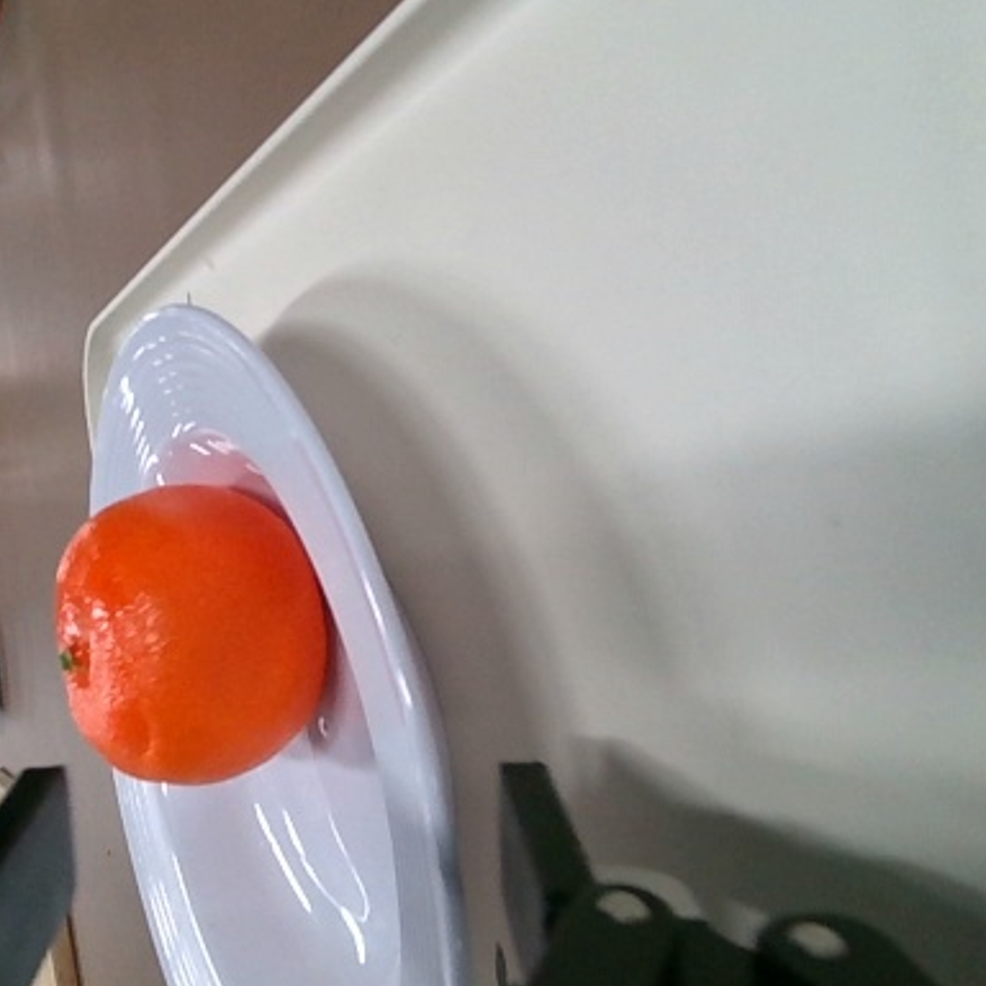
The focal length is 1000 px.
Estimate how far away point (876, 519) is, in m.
0.118
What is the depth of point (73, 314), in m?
0.494
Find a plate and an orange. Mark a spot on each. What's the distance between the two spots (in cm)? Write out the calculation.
Plate: at (301, 876), depth ≈ 28.2 cm
Orange: at (193, 614), depth ≈ 22.1 cm
Gap in the image plane ≈ 8.8 cm
Depth gap = 28.2 − 22.1 = 6.1 cm
Total distance = √(gap in the image plane² + depth gap²) = √(8.8² + 6.1²) = 10.7 cm
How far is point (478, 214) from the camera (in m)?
0.181
